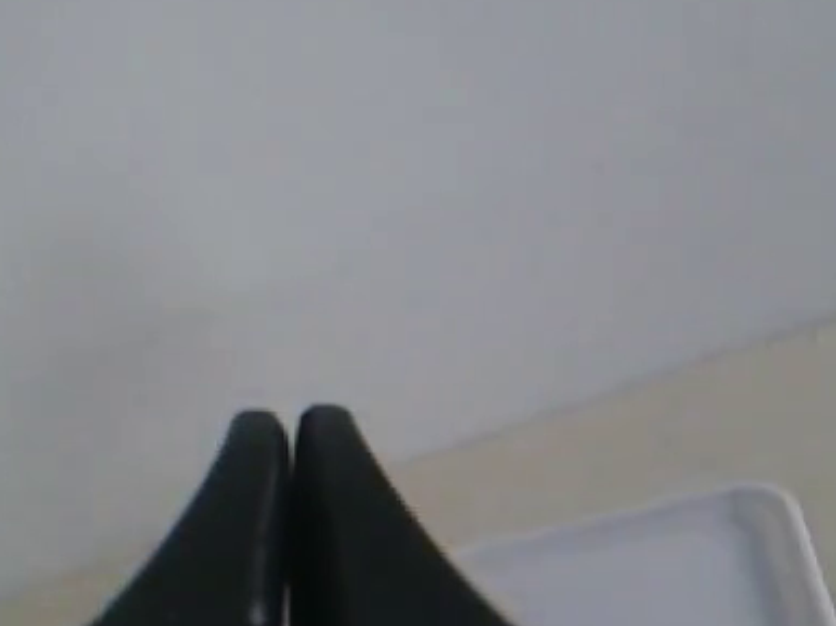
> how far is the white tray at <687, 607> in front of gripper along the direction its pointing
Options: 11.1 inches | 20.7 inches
11.1 inches
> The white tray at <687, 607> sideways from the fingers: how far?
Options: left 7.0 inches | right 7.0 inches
right 7.0 inches
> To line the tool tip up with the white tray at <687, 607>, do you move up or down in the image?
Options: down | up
down
